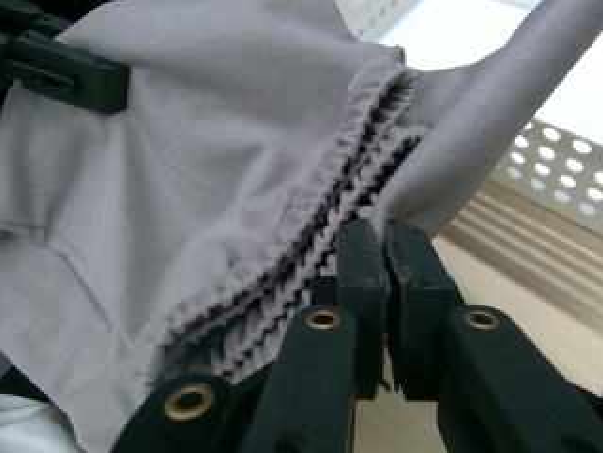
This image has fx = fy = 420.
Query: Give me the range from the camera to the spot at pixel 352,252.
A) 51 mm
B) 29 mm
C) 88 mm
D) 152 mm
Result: C
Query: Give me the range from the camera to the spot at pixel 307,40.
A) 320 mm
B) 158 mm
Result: B
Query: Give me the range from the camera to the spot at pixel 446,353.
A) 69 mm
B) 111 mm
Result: A
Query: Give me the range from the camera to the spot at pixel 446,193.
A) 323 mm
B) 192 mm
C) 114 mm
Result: C
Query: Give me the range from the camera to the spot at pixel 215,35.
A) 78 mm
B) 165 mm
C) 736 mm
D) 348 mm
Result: B
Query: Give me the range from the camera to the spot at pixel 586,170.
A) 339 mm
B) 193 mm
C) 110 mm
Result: B
